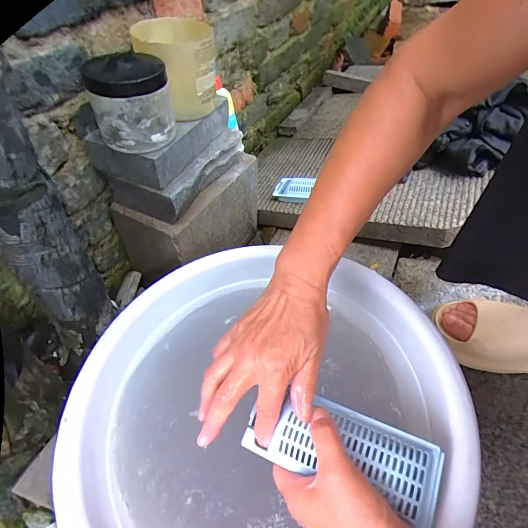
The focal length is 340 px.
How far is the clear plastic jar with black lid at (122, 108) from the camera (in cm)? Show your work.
Endpoints: (128, 51), (128, 153)
True size ≈ 12.3 cm
Apparent size = 153 - 51 = 102 px
Distance from the camera = focal length · true size / apparent size = 340 · 12.3 / 102 = 41.0 cm
